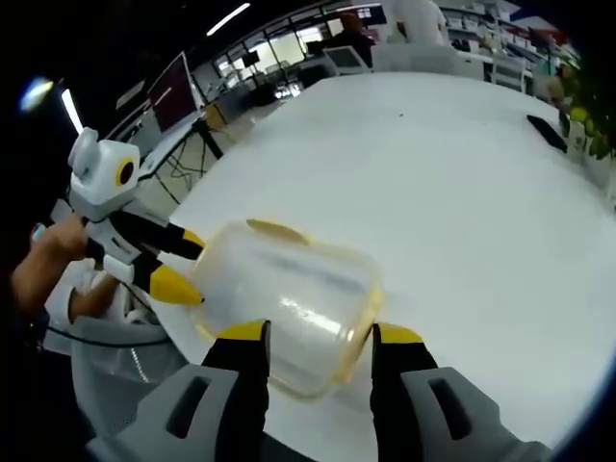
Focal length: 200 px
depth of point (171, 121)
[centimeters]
approx. 52.2 cm
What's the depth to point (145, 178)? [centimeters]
approx. 39.9 cm
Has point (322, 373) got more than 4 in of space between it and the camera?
yes
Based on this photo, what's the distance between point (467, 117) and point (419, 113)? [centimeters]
approx. 12.2 cm
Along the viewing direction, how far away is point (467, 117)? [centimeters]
approx. 31.3 cm
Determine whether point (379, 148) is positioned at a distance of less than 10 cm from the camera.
no
